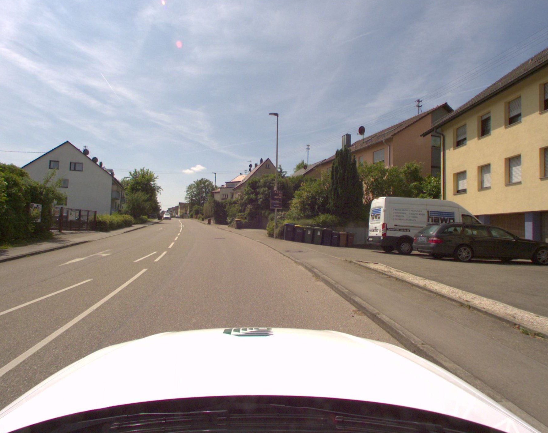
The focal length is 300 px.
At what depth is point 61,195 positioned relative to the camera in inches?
640

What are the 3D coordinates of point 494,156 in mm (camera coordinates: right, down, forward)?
(11033, -3006, 16386)

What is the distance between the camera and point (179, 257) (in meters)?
11.3

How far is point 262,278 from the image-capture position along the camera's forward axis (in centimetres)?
756

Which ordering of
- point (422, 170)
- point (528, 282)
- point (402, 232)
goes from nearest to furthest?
point (528, 282), point (402, 232), point (422, 170)

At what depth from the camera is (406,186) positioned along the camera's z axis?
22126mm

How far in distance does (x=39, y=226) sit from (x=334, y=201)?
17.8 meters

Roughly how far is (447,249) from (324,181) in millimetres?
10909

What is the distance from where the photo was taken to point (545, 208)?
13.6 meters

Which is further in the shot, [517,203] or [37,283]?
[517,203]

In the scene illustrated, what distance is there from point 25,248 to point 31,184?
456cm

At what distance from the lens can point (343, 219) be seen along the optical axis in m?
20.1

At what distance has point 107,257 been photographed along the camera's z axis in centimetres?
1164

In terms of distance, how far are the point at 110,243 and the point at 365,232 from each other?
1603 centimetres

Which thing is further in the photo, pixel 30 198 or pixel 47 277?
pixel 30 198

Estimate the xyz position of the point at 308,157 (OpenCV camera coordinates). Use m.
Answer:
(5.11, -9.28, 48.02)

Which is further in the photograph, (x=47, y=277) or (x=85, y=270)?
(x=85, y=270)

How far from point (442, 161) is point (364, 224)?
6.52 metres

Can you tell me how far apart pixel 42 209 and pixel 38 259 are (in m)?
6.84

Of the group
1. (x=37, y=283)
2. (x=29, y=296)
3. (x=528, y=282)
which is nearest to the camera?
(x=29, y=296)

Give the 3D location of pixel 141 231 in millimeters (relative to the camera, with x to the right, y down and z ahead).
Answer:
(-13456, 1446, 28695)

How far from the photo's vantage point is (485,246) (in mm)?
11996

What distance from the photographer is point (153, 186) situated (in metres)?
50.7
